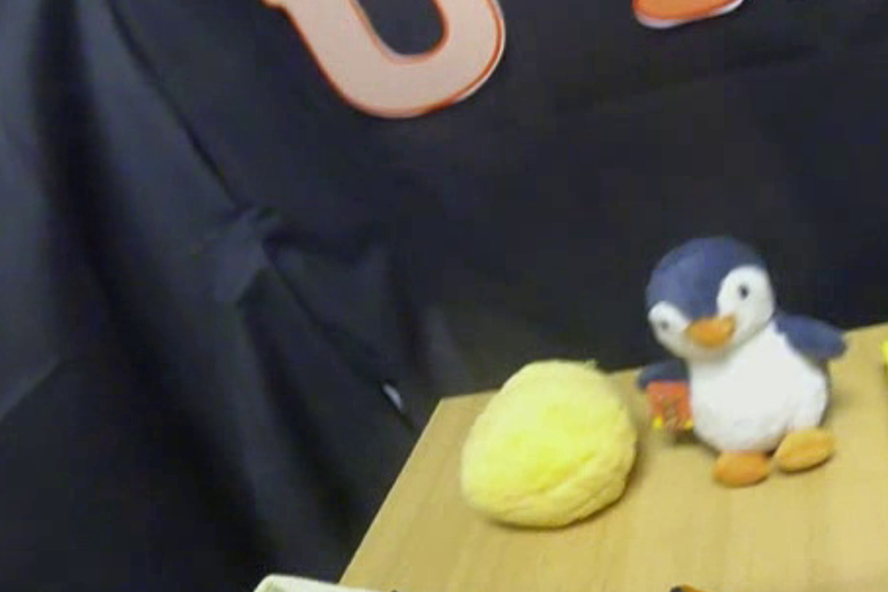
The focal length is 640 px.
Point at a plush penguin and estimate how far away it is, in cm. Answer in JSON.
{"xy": [752, 352], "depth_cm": 48.5}
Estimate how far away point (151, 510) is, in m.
0.777
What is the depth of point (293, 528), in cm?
95.9
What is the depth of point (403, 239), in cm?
94.2
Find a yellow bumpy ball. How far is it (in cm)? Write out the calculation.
Pixel: (553, 430)
Endpoints: (465, 444), (635, 444)
Span in pixels = 635 - 465 = 170 px
Actual span ≈ 14.6 cm
Depth = focal length · actual span / span in pixels = 640 · 14.6 / 170 = 55.0 cm
